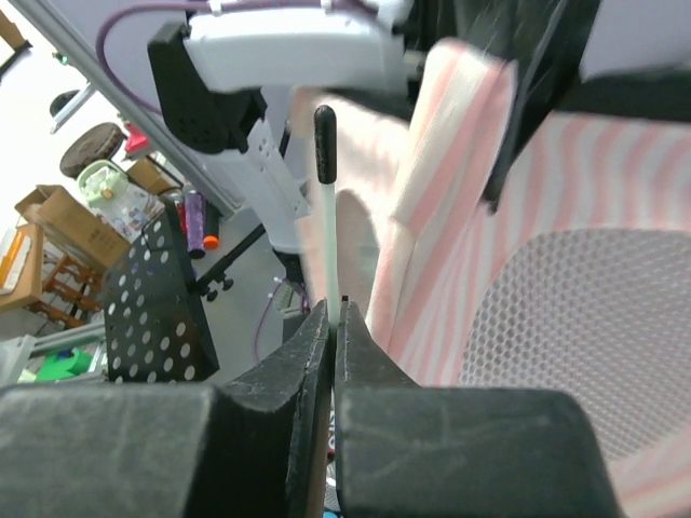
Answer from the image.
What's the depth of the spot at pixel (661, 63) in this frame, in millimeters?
Its depth is about 737 millimeters.
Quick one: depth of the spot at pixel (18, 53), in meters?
2.556 meters, roughly.
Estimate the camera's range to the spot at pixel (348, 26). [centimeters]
Looks like 28.8 centimeters.
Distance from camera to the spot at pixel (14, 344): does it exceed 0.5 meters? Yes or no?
Yes.
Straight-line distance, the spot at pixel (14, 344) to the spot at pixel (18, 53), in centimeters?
Around 254.0 centimeters.
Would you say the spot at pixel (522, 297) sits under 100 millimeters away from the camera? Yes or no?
No.
